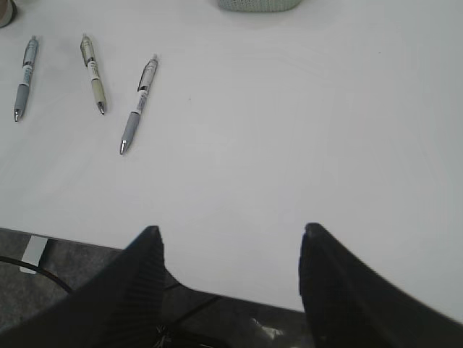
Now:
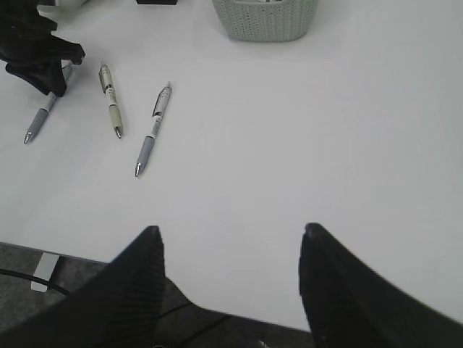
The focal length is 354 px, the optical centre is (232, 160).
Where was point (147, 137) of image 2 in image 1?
[132, 113]
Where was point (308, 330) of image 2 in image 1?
[302, 312]
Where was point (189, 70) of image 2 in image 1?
[177, 42]
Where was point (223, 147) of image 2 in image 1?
[213, 123]
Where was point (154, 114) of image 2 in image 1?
[139, 88]
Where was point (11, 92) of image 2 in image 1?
out of view
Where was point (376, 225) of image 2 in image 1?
[372, 203]
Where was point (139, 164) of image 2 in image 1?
[124, 142]
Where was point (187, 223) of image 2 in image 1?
[176, 203]
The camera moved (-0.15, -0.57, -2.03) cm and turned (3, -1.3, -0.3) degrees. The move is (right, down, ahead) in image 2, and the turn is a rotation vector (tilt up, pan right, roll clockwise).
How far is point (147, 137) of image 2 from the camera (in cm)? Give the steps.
In image 1: (132, 113)
Lens distortion: small
Without the rotation = (132, 113) rotated by (-3, 1.3, 0.3) degrees = (141, 131)
Parallax in x = 141 - 147 = -6 px, too small to triangulate
Depth ~ 45.9 cm
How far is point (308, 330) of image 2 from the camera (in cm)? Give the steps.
In image 1: (302, 312)
Lens distortion: small
Without the rotation = (302, 312) rotated by (-3, 1.3, 0.3) degrees = (311, 336)
Parallax in y = 336 - 330 = 6 px, too small to triangulate
Depth ~ 33.5 cm
